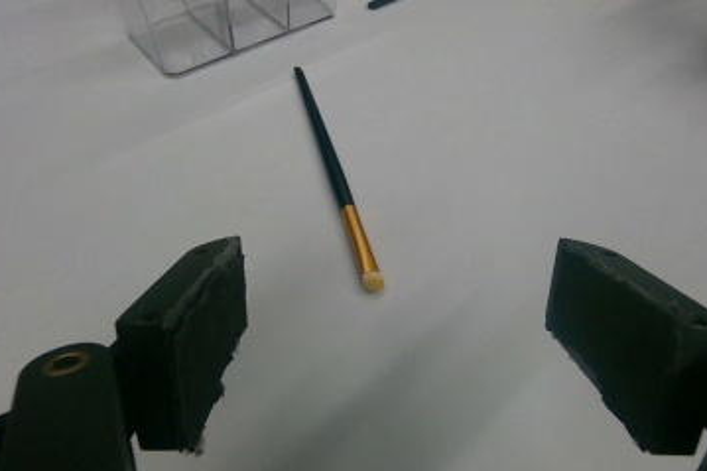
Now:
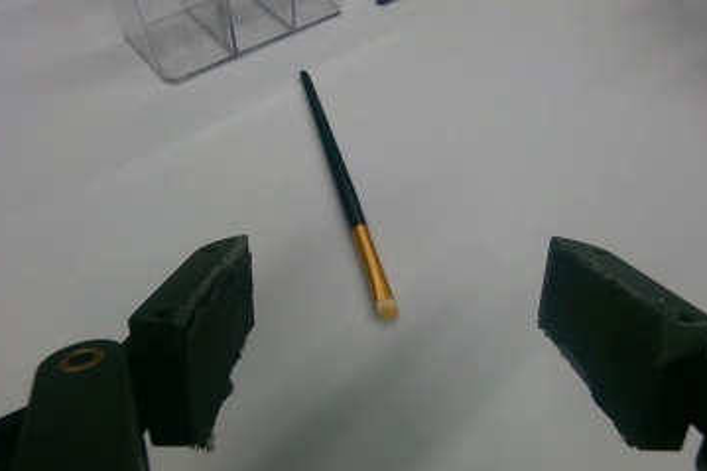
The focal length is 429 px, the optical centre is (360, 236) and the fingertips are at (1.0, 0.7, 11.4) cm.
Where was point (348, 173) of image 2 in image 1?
[339, 161]
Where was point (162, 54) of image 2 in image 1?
[164, 51]
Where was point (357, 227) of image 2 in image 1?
[345, 207]
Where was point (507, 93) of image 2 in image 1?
[494, 91]
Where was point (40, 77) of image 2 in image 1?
[45, 71]
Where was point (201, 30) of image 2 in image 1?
[201, 30]
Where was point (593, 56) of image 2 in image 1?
[576, 57]
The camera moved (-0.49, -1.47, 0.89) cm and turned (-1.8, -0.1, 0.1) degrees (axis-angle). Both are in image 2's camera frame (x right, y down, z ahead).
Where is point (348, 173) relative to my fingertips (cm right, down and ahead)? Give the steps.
In image 1: (339, 161)
Lens distortion: small
Corrected for the turn = (339, 161) rotated by (1.8, 0.1, -0.1) degrees = (339, 147)
Parallax in y = 147 - 173 = -26 px
Pixels from centre = 147 - 236 = -89 px
Depth = (focal length × move down - pixels from centre × move ahead) / parallax = (429 × (-1.47) - (-89) × 0.89) / (-26) = (-630.63 - (-79.21)) / (-26) = -551.42 / (-26) = 21.2 cm
Right of the camera = (x - centre x) × depth / focal length = (348 - 360) × 21.2 / 429 = -0.6 cm
Down from the camera = (y - centre y) × depth / focal length = (173 - 236) × 21.2 / 429 = -3.1 cm
Offset = (right, down, depth) - fingertips = (-0.6, -3.1, 21.2) - (1.0, 0.7, 11.4) = (-1.6, -3.8, 9.8) cm
If I closed now, would that point be between the fingertips? no
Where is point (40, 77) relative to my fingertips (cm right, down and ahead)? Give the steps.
In image 1: (45, 71)
Lens distortion: small
Corrected for the turn = (45, 71) rotated by (1.8, 0.1, -0.1) degrees = (42, 56)
Parallax in y = 56 - 77 = -21 px
Pixels from centre = 56 - 236 = -180 px
Depth = (focal length × move down - pixels from centre × move ahead) / parallax = (429 × (-1.47) - (-180) × 0.89) / (-21) = (-630.63 - (-160.2)) / (-21) = -470.43 / (-21) = 22.4 cm
Right of the camera ≈ -16.9 cm
Down from the camera ≈ -8.4 cm
Offset = (right, down, depth) - fingertips = (-16.9, -8.4, 22.4) - (1.0, 0.7, 11.4) = (-17.9, -9.1, 11.0) cm
If I closed now, would that point be between the fingertips? no
